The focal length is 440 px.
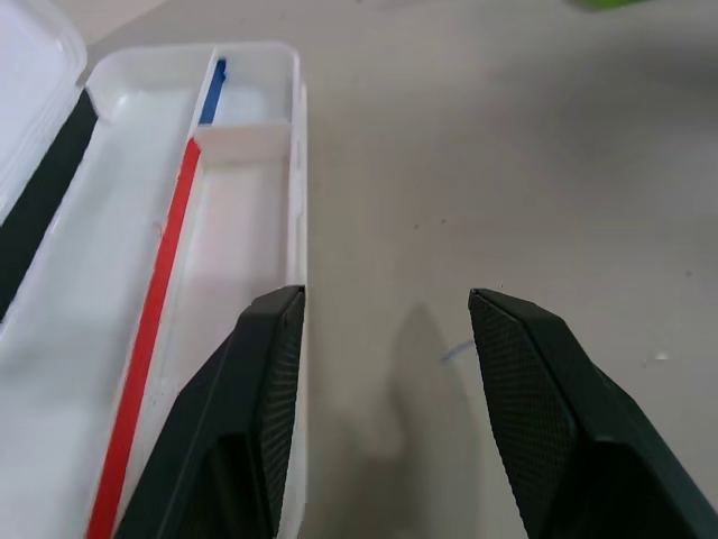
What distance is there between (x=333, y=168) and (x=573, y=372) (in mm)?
124

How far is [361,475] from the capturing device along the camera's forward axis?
0.105 meters

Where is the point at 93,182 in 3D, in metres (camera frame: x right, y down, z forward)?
(-0.100, -0.034, 0.165)

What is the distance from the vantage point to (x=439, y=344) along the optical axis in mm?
125

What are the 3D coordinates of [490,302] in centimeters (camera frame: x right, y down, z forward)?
(2.8, 0.7, 9.5)

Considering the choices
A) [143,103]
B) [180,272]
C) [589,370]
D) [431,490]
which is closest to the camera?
[589,370]

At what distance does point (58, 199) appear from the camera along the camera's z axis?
157mm

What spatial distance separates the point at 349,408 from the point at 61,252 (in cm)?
11.0

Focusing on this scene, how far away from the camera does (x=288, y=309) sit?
82mm

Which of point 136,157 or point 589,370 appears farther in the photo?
point 136,157

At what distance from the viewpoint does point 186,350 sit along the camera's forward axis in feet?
0.411

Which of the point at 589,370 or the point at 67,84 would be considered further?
the point at 67,84

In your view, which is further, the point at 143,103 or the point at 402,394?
the point at 143,103

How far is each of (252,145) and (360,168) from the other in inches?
1.62

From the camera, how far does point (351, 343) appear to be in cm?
12.6

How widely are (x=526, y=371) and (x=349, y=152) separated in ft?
0.408

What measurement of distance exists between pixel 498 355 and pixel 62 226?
149mm

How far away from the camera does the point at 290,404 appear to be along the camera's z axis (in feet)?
0.257

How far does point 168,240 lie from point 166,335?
30 millimetres

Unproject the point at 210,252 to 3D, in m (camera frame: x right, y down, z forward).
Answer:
(-0.049, -0.006, 0.147)

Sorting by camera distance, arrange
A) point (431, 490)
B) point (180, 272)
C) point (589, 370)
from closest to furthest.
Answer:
point (589, 370), point (431, 490), point (180, 272)

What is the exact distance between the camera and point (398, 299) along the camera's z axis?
13.4cm

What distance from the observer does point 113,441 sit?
10.0 centimetres
